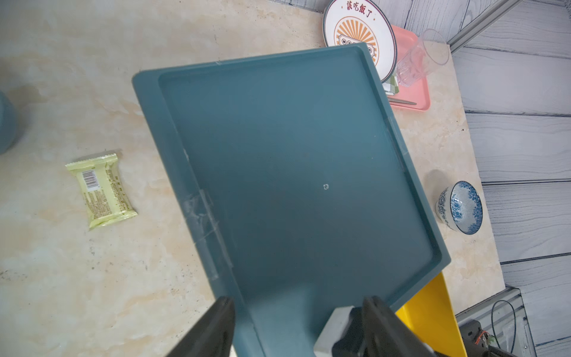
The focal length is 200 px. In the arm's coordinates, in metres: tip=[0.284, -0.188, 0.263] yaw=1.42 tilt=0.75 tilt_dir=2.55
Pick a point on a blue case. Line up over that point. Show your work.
Blue case: at (293, 154)
Going straight down, the gripper lands at: (273, 284)
Offset right in the picture ≈ 0.013 m
Offset up in the picture ≈ 0.080 m
Picture right, in the arm's axes = (cos(yaw), sin(yaw)) = (cos(1.42), sin(1.42)) = (0.150, 0.989)
Picture up, in the arm's axes = (-sin(yaw), cos(yaw)) = (-0.989, 0.150)
Move = offset right × picture right + offset up × picture up = 0.013 × (0.150, 0.989) + 0.080 × (-0.989, 0.150) = (-0.077, 0.025) m
Target = tip + move = (0.284, -0.188) + (-0.077, 0.025) = (0.207, -0.163) m
Length of the move = √((-0.077)² + 0.025²) = 0.081 m
Lined up before moving (within 0.02 m)? 0.081 ≥ 0.02, so no
